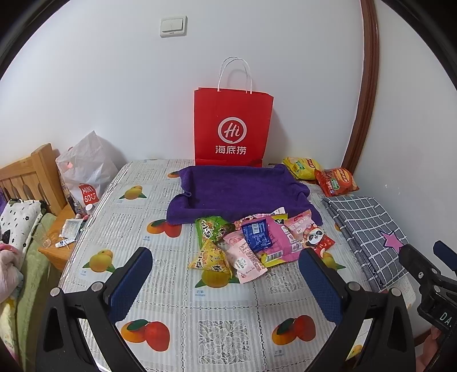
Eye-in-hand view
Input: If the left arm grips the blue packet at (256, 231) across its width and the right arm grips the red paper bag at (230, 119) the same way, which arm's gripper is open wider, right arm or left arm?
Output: right arm
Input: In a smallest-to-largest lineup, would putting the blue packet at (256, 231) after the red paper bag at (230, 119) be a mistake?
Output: yes
